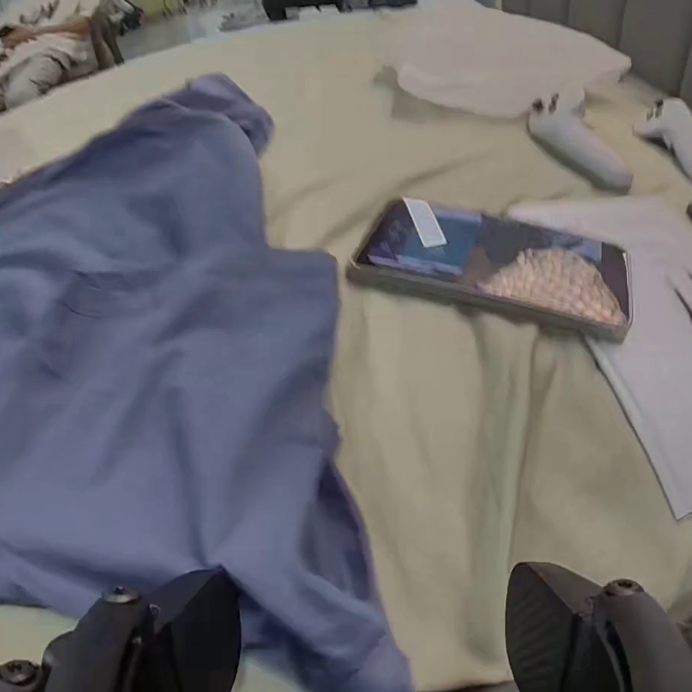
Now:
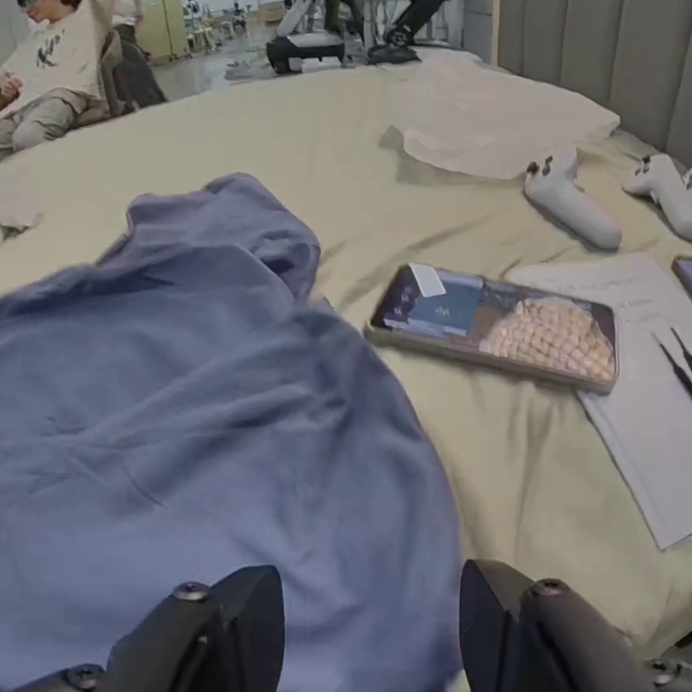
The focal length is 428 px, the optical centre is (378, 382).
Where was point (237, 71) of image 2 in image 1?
[232, 23]
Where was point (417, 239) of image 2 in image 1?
[411, 174]
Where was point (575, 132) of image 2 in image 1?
[583, 74]
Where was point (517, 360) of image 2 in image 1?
[519, 301]
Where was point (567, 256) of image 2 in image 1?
[573, 195]
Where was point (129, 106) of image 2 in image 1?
[119, 60]
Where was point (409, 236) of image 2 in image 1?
[402, 171]
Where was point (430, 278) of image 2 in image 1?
[423, 214]
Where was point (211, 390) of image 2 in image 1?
[181, 338]
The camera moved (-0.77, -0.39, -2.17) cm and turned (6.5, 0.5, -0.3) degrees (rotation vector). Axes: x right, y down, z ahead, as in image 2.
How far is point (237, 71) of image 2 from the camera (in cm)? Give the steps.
Match in image 1: (232, 23)
Lens distortion: too large to triangulate
Depth by eye ≈ 350.6 cm
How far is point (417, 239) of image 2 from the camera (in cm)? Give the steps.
Match in image 1: (411, 174)
Lens distortion: too large to triangulate
Depth by eye ≈ 32.7 cm
